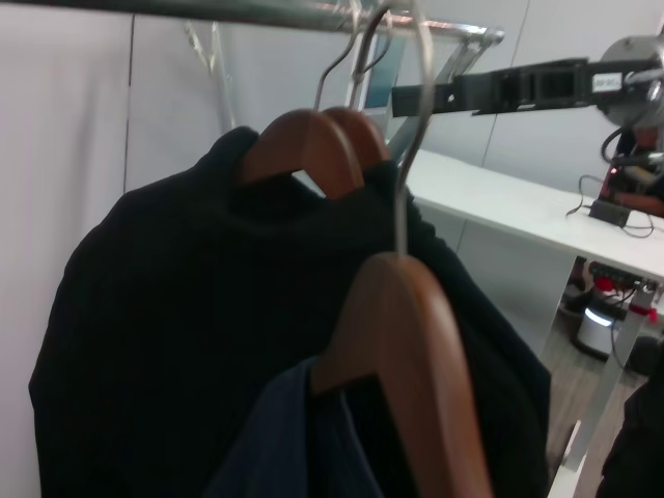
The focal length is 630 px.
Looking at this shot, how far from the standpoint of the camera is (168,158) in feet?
3.851

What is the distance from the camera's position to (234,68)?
104.9 cm

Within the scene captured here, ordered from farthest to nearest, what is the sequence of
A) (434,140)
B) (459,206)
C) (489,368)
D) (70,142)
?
(434,140) → (459,206) → (70,142) → (489,368)

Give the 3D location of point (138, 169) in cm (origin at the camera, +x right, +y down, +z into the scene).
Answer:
(-36.6, -16.5, 121.1)

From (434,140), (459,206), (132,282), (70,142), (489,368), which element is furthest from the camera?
(434,140)

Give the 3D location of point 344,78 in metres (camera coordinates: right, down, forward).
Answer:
(0.021, -0.280, 1.001)

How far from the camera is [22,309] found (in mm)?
1097

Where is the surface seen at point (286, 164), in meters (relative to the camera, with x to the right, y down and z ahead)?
(-0.033, -0.068, 0.468)

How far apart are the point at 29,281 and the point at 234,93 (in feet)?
1.554

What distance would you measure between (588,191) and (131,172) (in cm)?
178.1

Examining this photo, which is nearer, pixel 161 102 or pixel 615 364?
pixel 161 102

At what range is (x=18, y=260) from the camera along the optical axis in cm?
105.0

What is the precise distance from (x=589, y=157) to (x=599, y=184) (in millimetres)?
107

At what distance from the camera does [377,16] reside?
1.498ft

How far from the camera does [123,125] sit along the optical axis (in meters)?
1.173

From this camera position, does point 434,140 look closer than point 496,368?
No

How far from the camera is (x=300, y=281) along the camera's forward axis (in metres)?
0.419

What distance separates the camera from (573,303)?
3.411 metres

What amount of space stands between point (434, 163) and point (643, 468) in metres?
1.383

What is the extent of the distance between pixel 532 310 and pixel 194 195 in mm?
2335

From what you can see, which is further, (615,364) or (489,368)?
(615,364)

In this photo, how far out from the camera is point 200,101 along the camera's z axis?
3.635 ft

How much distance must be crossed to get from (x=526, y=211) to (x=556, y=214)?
0.327 ft
